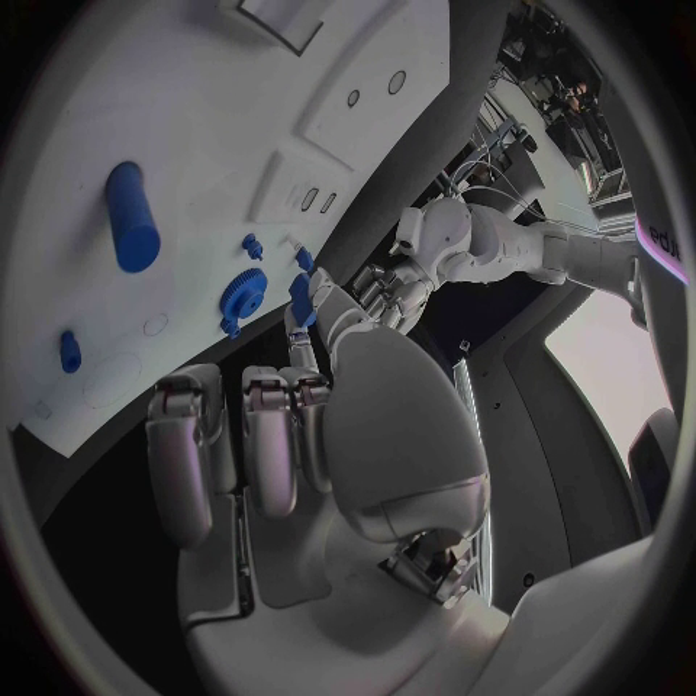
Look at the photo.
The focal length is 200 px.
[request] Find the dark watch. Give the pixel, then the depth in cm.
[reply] not in this picture
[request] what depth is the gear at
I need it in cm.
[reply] 19.6 cm
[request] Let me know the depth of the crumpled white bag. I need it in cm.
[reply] crumpled white bag not found
